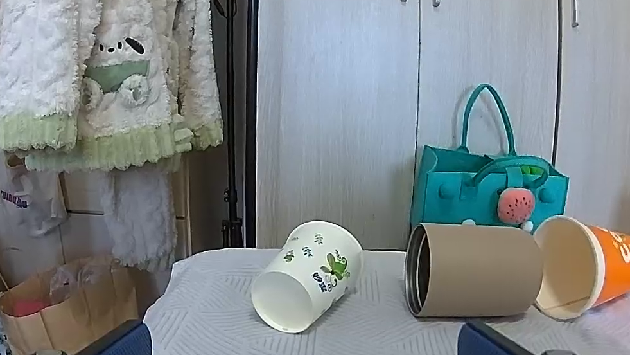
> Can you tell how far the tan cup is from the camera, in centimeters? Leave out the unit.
34.1
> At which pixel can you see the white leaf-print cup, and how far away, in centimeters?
(307, 276), 33.5 cm
